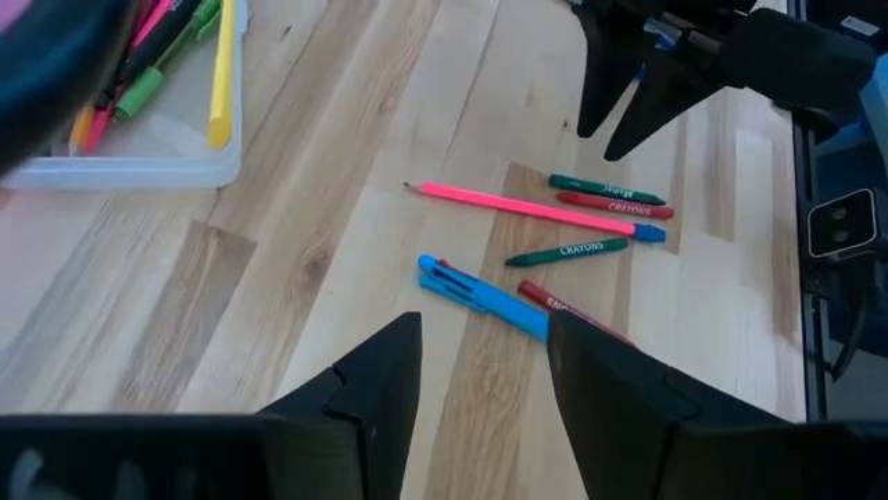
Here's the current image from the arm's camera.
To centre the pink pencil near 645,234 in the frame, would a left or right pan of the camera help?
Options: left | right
right
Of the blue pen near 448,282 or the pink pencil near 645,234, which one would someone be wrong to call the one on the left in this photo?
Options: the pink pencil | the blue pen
the pink pencil
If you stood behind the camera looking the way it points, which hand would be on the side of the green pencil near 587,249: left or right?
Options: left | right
right
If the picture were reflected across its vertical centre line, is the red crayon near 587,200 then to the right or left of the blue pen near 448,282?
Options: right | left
left
